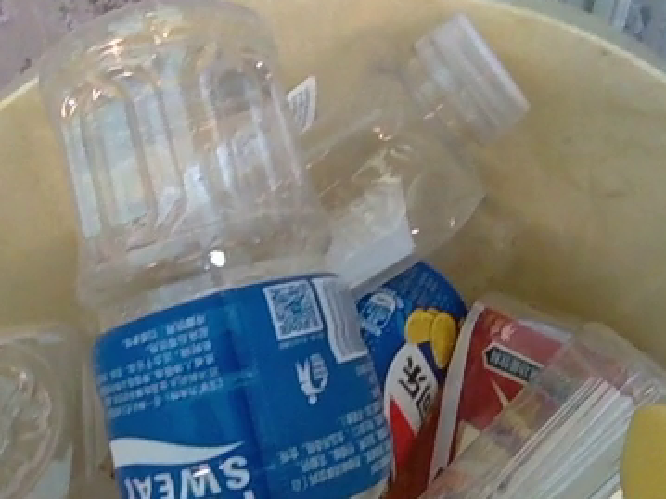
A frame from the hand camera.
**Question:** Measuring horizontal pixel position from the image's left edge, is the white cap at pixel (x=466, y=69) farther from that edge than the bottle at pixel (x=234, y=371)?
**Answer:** yes

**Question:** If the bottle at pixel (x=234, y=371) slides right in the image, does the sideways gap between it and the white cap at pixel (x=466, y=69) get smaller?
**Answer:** yes

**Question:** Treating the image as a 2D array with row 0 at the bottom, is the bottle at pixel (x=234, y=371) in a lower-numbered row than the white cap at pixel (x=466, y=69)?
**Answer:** yes

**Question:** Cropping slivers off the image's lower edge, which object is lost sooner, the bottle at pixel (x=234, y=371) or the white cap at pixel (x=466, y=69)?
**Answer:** the bottle

